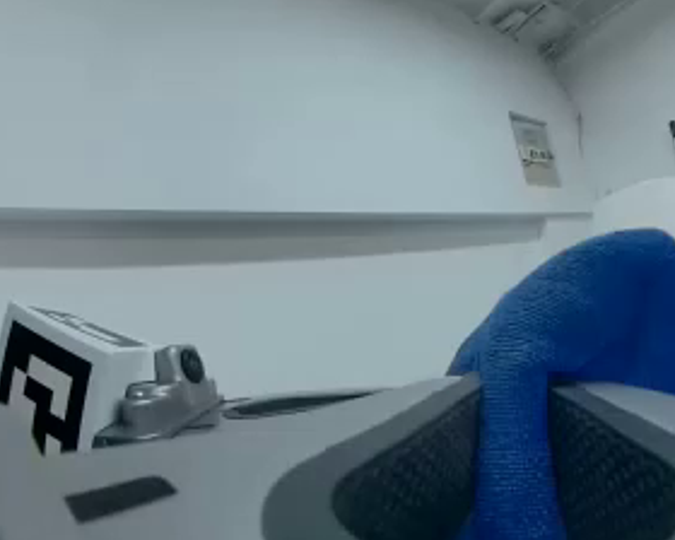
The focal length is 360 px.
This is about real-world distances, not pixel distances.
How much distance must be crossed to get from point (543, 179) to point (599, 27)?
1.595 meters

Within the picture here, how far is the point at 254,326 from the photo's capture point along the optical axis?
163.2 cm

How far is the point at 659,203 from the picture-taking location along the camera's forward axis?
309mm

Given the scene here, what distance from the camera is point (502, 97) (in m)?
2.177

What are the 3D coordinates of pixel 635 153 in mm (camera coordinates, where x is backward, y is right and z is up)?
(-1998, 2155, 857)

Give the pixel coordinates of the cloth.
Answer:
[570,372]

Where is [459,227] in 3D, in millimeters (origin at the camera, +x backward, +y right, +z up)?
(-2030, 678, 235)

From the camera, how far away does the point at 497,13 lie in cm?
219.2

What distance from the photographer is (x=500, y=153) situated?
2067 mm

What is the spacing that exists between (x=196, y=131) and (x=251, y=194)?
340 millimetres

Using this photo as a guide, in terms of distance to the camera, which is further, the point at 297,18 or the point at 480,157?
the point at 480,157

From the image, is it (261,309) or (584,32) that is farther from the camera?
(584,32)

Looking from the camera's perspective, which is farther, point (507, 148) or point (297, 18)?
point (507, 148)

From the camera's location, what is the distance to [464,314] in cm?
194.0

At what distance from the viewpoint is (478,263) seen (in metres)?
2.025

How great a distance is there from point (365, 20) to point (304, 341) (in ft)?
5.685

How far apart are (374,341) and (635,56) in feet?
9.242

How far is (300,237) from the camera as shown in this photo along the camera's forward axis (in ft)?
5.722
